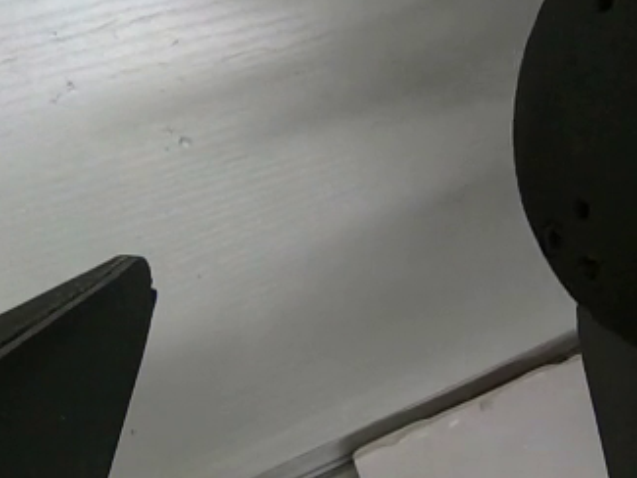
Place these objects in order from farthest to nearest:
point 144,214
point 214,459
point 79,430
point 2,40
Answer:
point 214,459 → point 144,214 → point 2,40 → point 79,430

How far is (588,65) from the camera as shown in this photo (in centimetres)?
8.8

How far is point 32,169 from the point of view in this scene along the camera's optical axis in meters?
0.267

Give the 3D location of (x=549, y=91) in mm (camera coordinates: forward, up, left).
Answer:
(95, 19, -29)

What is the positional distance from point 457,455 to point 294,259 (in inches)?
4.27

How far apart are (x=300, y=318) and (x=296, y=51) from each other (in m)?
0.100

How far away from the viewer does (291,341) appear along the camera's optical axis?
30.0 centimetres

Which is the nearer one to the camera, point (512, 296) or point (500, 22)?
point (500, 22)

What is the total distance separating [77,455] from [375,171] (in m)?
0.192

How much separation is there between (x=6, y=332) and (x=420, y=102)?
0.706 ft

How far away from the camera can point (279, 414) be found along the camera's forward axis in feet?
0.998

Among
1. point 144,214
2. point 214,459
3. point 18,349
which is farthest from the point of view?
point 214,459

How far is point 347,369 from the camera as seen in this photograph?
30.8 centimetres

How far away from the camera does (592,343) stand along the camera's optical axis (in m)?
0.137

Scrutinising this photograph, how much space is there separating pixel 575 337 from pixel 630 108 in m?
0.267

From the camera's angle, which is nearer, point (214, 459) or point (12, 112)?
point (12, 112)

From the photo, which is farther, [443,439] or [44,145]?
[443,439]

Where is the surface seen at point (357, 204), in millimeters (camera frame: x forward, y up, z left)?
(297, 13, -16)

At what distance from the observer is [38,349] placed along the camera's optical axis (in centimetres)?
10.8

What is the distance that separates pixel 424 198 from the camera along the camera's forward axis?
0.303 metres

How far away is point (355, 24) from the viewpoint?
284 mm

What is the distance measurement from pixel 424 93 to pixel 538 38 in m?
0.202

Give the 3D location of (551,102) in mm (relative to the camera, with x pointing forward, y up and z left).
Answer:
(95, 17, -30)
